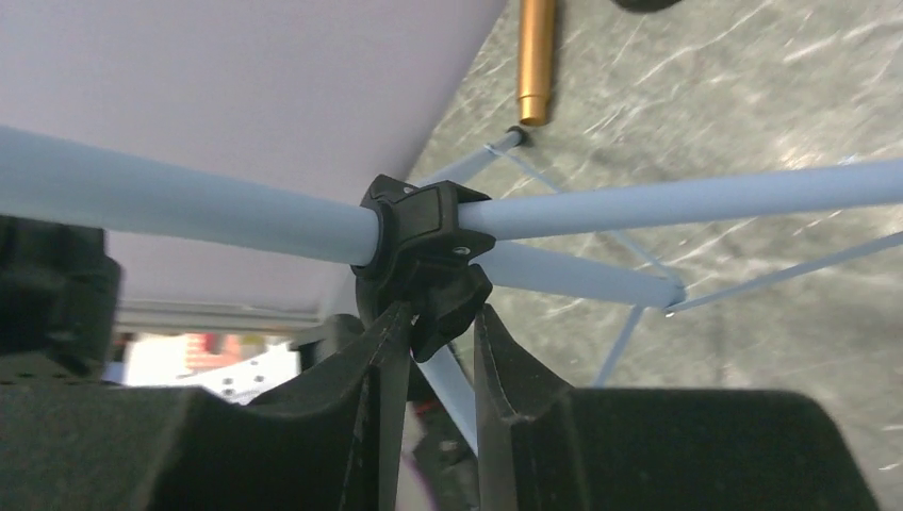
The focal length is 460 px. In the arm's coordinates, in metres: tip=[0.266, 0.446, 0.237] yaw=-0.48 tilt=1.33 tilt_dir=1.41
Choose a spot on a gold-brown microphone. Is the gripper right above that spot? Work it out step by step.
Gold-brown microphone: at (528, 66)
Going straight down, the gripper lands at: (737, 352)
Gap right in the picture ≈ -0.120 m
Gap up in the picture ≈ 0.268 m
Picture right, in the arm's axes = (cos(yaw), sin(yaw)) = (cos(-0.48), sin(-0.48)) = (0.887, -0.462)
Picture up, in the arm's axes = (-sin(yaw), cos(yaw)) = (0.462, 0.887)
Move = gap right · picture right + gap up · picture up = -0.120 · (0.887, -0.462) + 0.268 · (0.462, 0.887) = (0.017, 0.293) m
New position = tip + move = (0.266, 0.446) + (0.017, 0.293) = (0.283, 0.739) m
Length of the move = √(0.017² + 0.293²) = 0.293 m
Lined up (within 0.02 m)? 0.293 ≥ 0.02, so no
